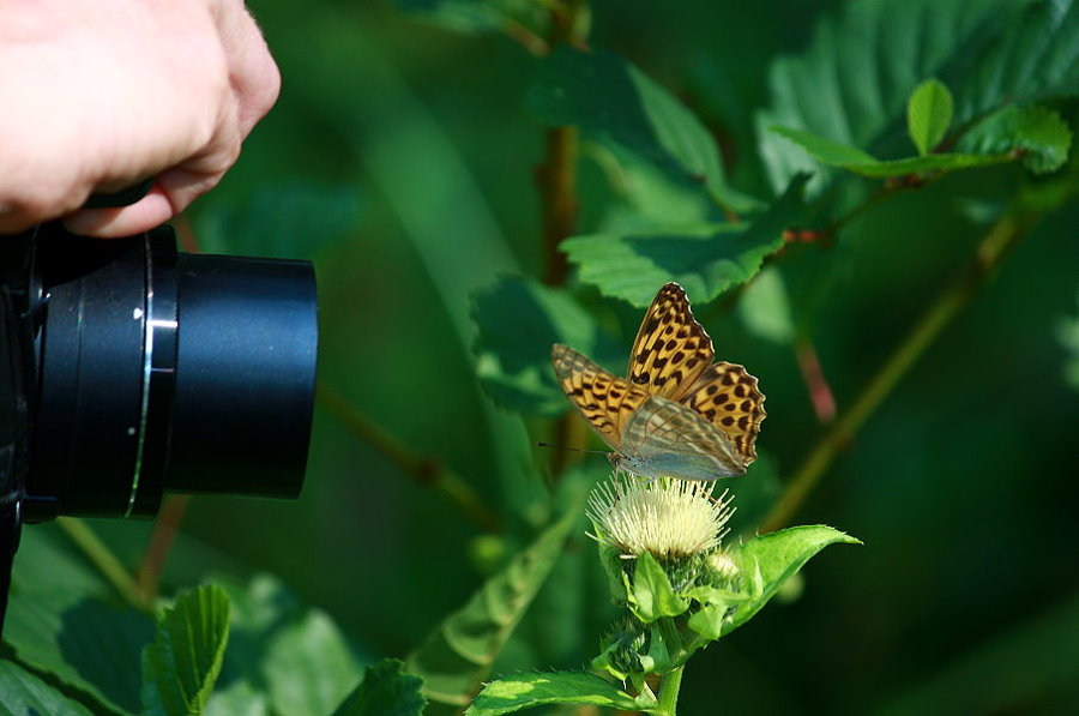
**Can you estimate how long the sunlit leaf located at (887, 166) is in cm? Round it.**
6

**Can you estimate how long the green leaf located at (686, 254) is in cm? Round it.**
6

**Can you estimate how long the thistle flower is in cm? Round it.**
3

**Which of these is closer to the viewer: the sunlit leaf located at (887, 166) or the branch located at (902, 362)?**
sunlit leaf

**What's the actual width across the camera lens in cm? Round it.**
7

